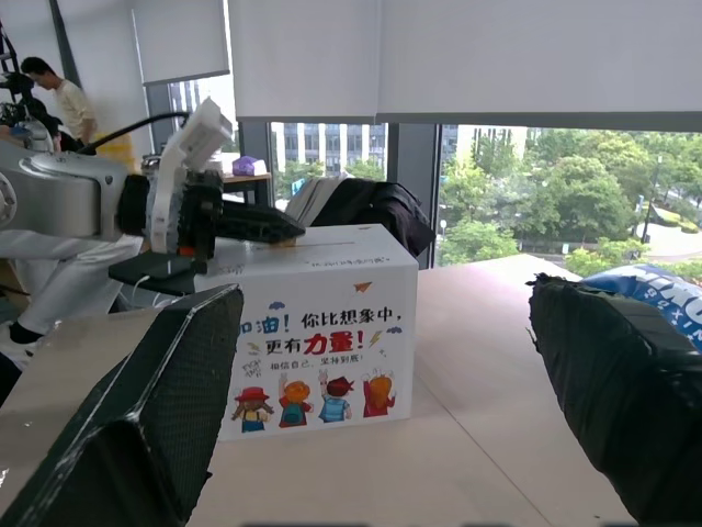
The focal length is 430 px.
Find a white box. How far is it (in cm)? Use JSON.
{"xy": [328, 328], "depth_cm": 32.4}
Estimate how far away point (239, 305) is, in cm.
10.2
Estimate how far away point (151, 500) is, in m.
0.063
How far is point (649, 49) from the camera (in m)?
0.499
